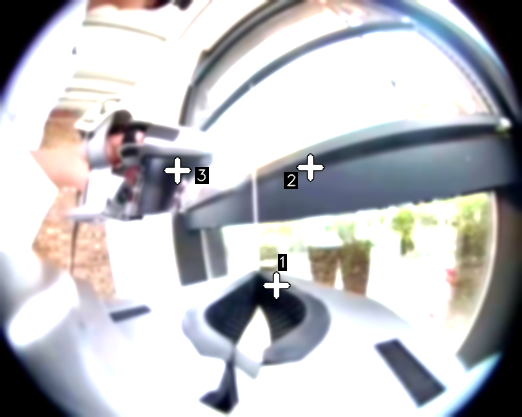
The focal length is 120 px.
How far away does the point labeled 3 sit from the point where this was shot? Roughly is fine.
0.13 meters.
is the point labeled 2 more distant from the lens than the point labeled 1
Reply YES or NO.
YES.
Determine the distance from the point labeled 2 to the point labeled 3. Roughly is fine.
0.17 meters.
